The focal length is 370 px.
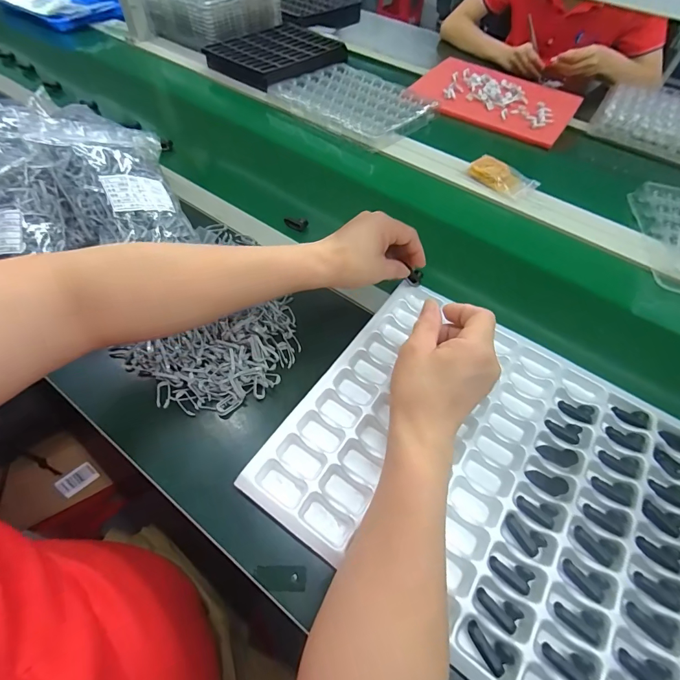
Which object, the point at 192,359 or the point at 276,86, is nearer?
the point at 192,359

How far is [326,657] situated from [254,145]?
1176mm

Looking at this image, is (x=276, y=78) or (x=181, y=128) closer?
(x=276, y=78)

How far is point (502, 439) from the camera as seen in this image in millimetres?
375

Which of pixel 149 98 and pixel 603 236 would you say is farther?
pixel 149 98

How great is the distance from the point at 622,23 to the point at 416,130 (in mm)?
652

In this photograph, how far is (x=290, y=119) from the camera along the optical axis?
0.773 meters

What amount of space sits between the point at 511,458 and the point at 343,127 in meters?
0.641

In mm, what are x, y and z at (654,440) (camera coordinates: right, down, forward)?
(322, 103, 375)

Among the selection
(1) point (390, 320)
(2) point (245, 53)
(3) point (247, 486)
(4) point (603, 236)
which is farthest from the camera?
(2) point (245, 53)

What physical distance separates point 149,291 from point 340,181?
934 mm

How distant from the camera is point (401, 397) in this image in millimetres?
287

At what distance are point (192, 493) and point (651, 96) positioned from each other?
1.187m

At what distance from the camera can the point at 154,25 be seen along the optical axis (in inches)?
36.28

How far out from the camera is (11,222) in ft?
1.294

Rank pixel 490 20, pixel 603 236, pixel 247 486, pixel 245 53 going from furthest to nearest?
pixel 490 20 > pixel 245 53 > pixel 603 236 > pixel 247 486

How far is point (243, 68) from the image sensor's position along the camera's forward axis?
802 mm

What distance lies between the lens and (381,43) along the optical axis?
116.6 cm

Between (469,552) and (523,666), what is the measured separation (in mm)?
79

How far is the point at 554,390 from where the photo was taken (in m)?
0.405

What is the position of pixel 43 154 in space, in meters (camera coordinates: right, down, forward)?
(-0.338, -0.211, 0.417)

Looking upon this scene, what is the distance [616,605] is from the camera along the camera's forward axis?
11.56 inches

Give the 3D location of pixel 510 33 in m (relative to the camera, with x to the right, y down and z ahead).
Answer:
(0.495, -0.889, 1.062)
